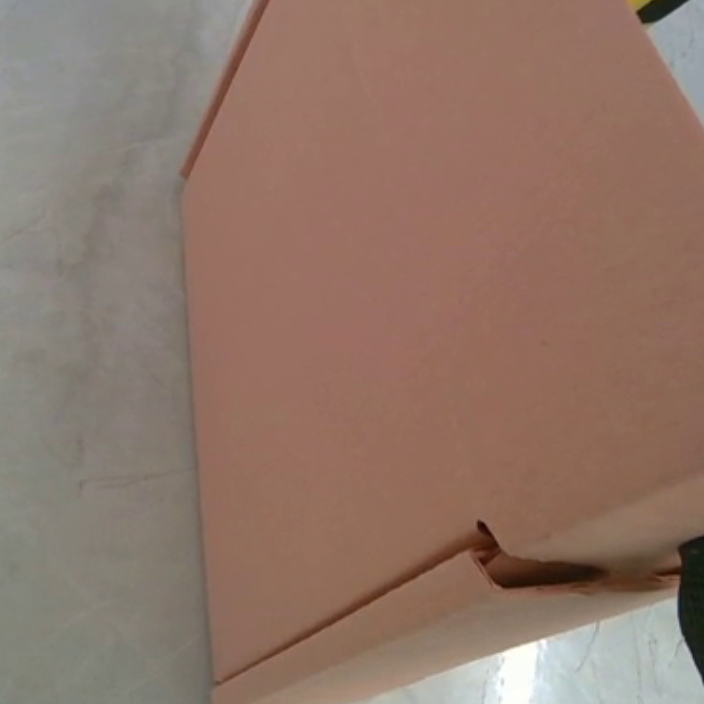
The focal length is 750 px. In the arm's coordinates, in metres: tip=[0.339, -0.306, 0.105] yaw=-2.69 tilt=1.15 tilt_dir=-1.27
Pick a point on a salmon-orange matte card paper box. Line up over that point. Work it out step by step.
Salmon-orange matte card paper box: at (508, 343)
Going straight down, the gripper lands at: (186, 701)
Error right in the image ≈ 0.017 m
Error up in the image ≈ 0.022 m
Image right, in the arm's axes = (cos(yaw), sin(yaw)) = (cos(-2.69), sin(-2.69)) = (-0.900, -0.436)
Image up, in the arm's axes = (-sin(yaw), cos(yaw)) = (0.436, -0.900)
Move = error right · image right + error up · image up = 0.017 · (-0.900, -0.436) + 0.022 · (0.436, -0.900) = (-0.006, -0.027) m
Target = tip + move = (0.339, -0.306) + (-0.006, -0.027) = (0.333, -0.333) m
Length of the move = √((-0.006)² + (-0.027)²) = 0.028 m
Lined up before the move (within 0.02 m)? 0.028 ≥ 0.02, so no
